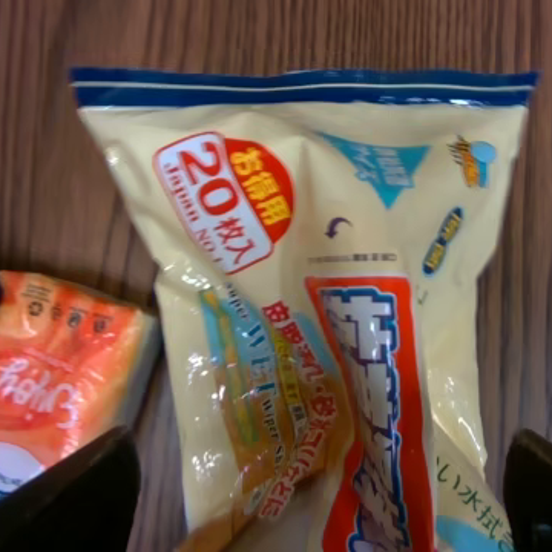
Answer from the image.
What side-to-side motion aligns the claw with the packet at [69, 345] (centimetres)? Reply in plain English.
Measured sideways from the fingers, the position of the packet at [69, 345] is 7.8 centimetres left.
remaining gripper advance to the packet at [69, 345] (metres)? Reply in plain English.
Along the gripper's pointing direction, the packet at [69, 345] lies ahead of the fingertips by 0.060 metres.
